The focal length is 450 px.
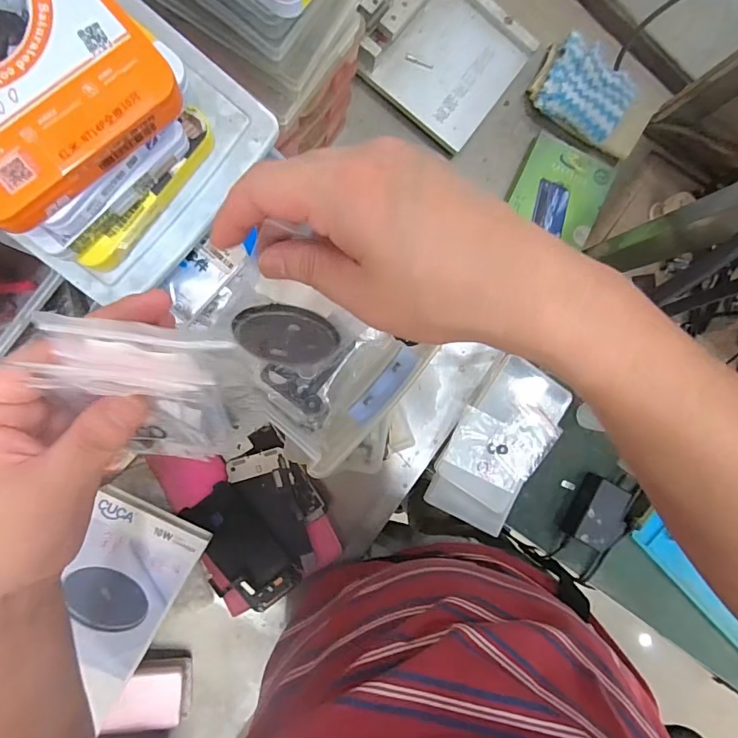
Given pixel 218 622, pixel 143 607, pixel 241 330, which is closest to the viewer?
pixel 241 330

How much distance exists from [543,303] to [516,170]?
0.467m

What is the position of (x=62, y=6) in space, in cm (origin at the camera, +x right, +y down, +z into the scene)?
(-12.6, -14.9, 18.5)

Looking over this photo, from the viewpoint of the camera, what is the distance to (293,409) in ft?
1.074

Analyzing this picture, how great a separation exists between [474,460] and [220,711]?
40.7 cm

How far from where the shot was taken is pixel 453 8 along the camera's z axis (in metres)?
0.522

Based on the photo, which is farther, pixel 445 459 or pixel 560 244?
pixel 445 459

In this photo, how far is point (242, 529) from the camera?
1.613ft

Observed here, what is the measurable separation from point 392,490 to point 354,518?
2.20 inches

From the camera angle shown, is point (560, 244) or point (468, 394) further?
point (468, 394)

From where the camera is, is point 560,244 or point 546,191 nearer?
point 560,244

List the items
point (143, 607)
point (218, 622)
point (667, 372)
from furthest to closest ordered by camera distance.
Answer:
point (218, 622) → point (143, 607) → point (667, 372)

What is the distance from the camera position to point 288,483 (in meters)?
0.492

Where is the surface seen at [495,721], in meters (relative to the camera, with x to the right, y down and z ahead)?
(0.070, 0.195, 0.249)

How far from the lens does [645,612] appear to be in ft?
1.866

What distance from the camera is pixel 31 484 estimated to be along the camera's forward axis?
0.195m

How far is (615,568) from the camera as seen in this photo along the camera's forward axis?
0.590 meters

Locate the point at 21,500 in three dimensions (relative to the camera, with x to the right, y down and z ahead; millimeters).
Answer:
(-149, 56, 193)

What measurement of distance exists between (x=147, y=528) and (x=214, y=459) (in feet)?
0.293

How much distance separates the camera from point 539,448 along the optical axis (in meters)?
0.543

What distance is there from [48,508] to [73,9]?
8.25 inches

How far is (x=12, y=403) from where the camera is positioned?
7.64 inches

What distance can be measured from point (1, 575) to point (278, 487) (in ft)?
0.987
